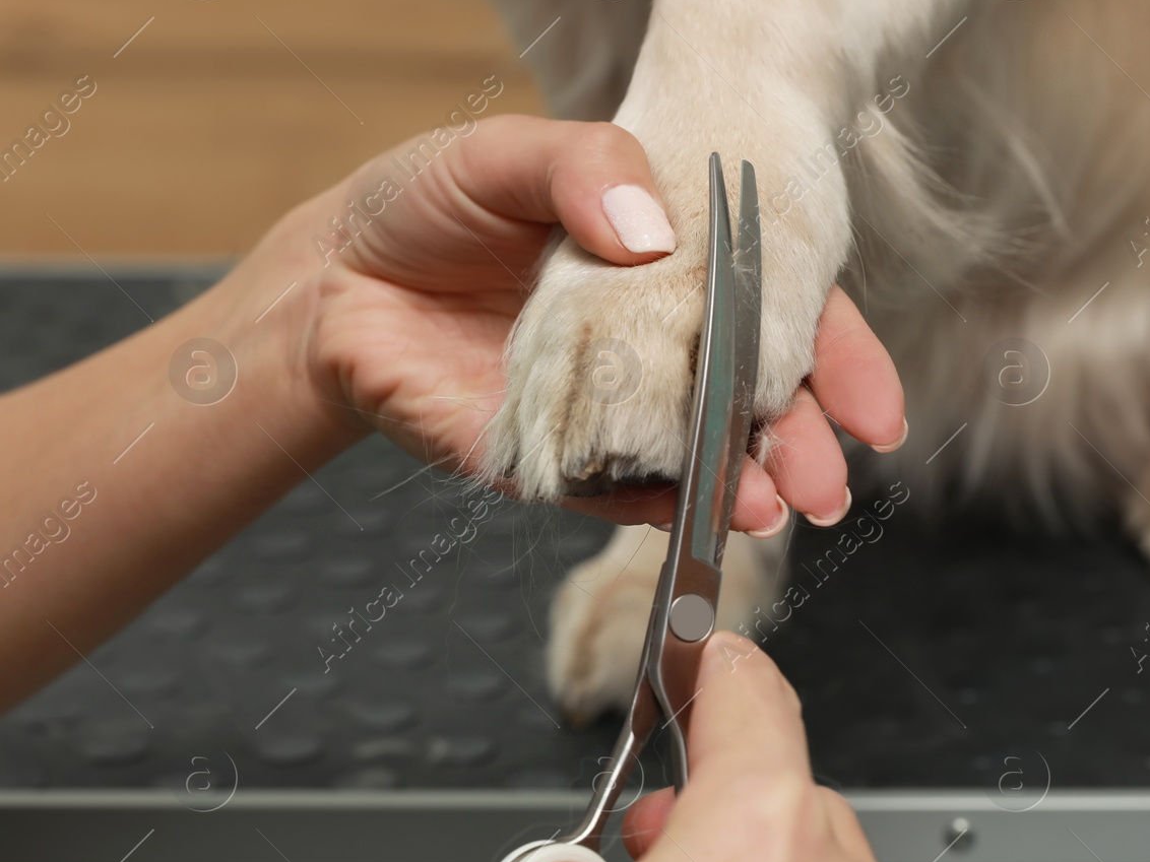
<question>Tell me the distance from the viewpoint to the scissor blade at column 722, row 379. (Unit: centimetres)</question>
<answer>40.7</answer>
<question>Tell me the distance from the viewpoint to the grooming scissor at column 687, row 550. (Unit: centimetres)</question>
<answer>39.9</answer>
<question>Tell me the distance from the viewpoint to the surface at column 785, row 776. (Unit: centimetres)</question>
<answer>37.1</answer>
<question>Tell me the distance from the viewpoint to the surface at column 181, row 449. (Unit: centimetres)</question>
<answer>53.9</answer>
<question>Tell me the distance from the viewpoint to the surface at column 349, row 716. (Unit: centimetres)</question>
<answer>58.1</answer>
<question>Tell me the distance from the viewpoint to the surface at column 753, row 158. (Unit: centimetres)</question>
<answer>47.5</answer>
